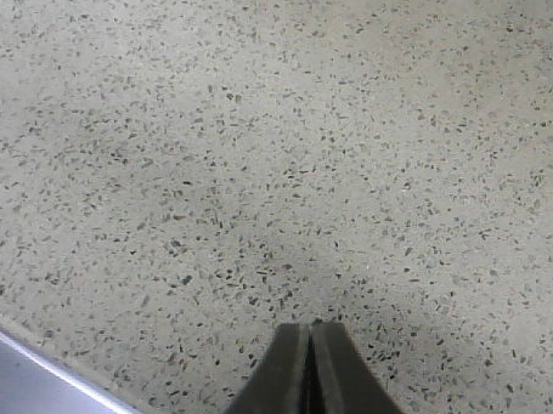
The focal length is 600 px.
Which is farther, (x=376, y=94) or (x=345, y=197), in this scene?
(x=376, y=94)

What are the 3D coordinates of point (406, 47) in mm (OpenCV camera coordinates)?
(57, -70, 264)

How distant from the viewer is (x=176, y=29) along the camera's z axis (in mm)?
259

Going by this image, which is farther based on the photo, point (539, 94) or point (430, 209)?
point (539, 94)

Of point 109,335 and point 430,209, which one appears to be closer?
point 109,335

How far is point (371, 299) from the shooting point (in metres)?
0.209

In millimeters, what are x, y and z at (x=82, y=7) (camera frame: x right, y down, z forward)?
(-81, -83, 260)

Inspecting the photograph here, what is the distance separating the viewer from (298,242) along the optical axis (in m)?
0.218

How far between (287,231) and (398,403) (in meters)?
0.071

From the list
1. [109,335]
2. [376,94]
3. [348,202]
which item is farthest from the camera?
[376,94]

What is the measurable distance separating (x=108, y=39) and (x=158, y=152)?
0.058 metres

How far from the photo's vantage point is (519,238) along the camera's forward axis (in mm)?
224

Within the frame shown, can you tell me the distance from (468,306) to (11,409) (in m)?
0.156

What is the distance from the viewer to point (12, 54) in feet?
0.810

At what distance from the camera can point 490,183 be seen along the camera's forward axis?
235mm

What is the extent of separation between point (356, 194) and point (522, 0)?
137mm

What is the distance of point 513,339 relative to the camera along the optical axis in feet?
0.675

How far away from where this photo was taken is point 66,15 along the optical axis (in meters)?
0.258

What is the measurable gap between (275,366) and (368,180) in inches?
5.82

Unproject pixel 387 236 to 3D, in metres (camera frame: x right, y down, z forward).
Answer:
(0.041, 0.011, 0.221)

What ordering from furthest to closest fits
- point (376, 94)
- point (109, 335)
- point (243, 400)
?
point (376, 94) → point (109, 335) → point (243, 400)

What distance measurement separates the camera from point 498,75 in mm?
261

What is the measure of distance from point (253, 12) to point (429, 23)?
0.261 feet
